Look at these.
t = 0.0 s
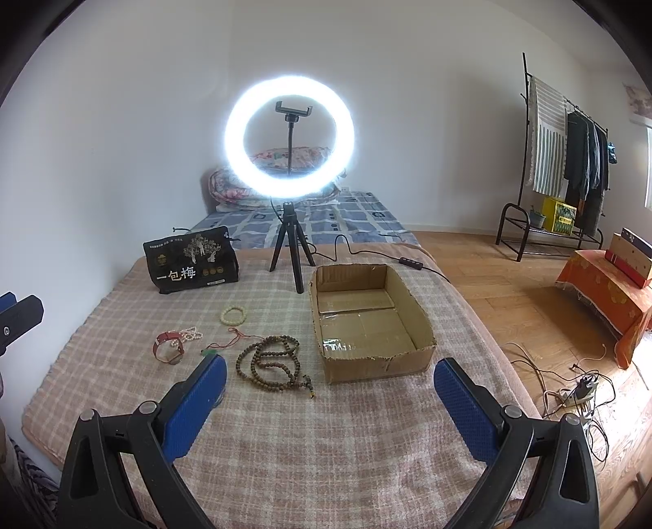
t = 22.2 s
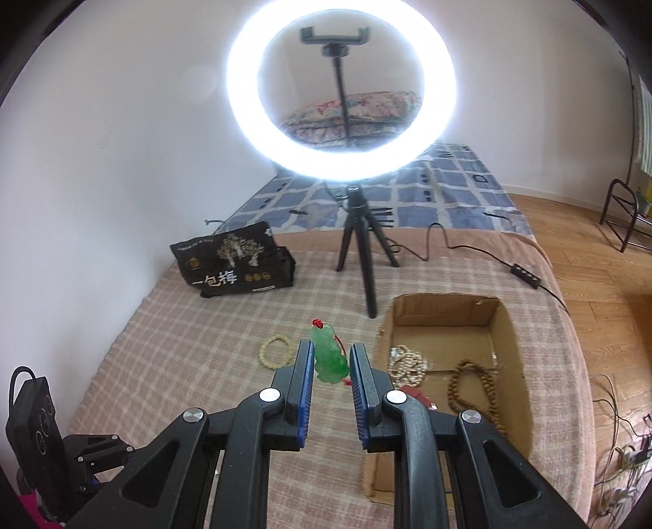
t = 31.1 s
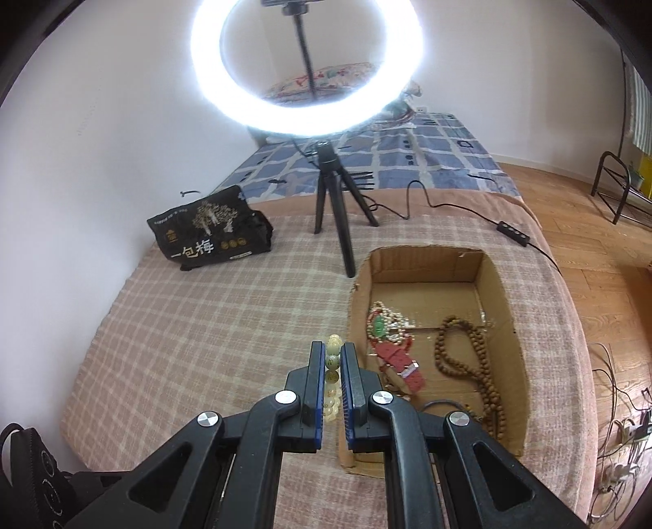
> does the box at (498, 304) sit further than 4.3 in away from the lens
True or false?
True
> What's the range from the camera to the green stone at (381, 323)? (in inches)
The distance from the camera to the green stone at (381, 323) is 12 in.
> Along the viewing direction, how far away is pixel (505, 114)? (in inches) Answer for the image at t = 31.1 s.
Relative to the camera, pixel (505, 114) sits at a depth of 39 in.
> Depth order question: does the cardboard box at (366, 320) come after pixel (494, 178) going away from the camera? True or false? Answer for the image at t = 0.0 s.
False
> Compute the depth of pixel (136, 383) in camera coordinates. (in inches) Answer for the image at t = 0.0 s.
Pixel (136, 383) is at a depth of 12 in.
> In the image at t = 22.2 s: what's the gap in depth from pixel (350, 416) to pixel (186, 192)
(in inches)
The front-to-back separation from pixel (350, 416) back to pixel (186, 192) is 15 in.
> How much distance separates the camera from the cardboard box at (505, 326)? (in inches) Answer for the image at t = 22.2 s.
In camera coordinates, the cardboard box at (505, 326) has a depth of 11 in.
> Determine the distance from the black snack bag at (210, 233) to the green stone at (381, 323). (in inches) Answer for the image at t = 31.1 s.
The estimated distance from the green stone at (381, 323) to the black snack bag at (210, 233) is 14 in.
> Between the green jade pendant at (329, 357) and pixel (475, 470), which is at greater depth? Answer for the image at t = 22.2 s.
Comparing the green jade pendant at (329, 357) with pixel (475, 470), the object at greater depth is the green jade pendant at (329, 357).
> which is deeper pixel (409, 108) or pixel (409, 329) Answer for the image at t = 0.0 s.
Looking at pixel (409, 108) and pixel (409, 329), the one further back is pixel (409, 108).
